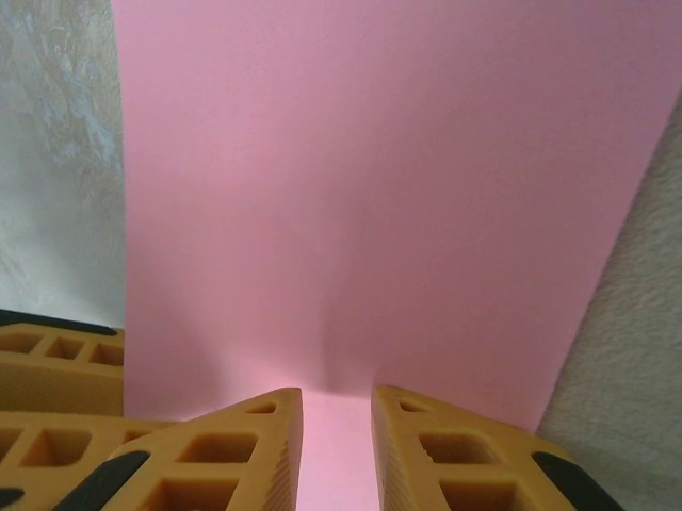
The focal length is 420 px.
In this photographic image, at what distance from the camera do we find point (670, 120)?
4.4cm

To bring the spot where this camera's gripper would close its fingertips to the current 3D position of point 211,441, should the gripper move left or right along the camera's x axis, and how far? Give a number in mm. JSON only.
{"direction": "left", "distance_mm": 23}

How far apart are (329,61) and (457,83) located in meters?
0.02

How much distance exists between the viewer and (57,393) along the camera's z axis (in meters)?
0.11

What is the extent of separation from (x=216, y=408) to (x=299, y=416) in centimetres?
4.8

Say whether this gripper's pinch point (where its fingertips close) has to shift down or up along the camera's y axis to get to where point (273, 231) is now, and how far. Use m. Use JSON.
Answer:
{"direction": "up", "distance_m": 0.038}

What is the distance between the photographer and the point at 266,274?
0.10 metres

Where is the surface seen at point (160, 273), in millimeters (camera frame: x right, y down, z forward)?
(-53, 6, 124)

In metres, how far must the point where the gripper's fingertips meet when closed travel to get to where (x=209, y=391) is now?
0.05

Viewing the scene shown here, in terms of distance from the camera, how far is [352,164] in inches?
2.74

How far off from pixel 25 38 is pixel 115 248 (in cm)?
6.1

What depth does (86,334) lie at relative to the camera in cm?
12.4

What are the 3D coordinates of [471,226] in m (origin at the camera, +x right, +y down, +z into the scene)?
(0.020, -0.004, 0.062)

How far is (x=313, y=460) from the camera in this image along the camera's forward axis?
120 mm

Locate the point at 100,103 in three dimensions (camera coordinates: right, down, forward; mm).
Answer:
(-59, -37, 104)

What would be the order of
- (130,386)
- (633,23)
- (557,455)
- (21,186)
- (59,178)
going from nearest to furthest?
1. (633,23)
2. (557,455)
3. (130,386)
4. (59,178)
5. (21,186)

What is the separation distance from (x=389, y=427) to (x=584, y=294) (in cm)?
3.9

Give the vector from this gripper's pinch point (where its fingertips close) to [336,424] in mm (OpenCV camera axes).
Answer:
(-1, 9, 11)

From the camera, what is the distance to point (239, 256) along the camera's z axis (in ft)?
0.32

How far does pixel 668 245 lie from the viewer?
49mm

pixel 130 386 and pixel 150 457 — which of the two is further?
pixel 130 386

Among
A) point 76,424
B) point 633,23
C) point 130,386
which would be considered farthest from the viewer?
point 130,386

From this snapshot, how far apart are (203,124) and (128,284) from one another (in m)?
0.08

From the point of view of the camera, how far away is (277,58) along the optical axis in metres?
0.07

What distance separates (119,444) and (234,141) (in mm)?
67

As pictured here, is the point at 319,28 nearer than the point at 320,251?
Yes
